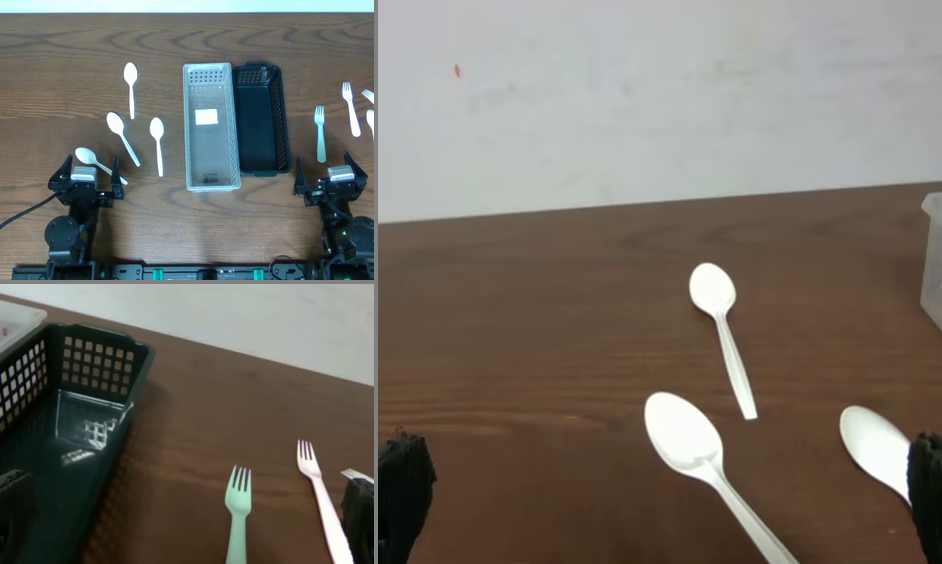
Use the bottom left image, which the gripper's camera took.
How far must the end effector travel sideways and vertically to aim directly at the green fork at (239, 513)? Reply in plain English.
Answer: Slide 4.8 centimeters right and 16.7 centimeters down.
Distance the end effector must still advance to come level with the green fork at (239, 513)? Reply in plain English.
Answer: 15.3 centimeters more.
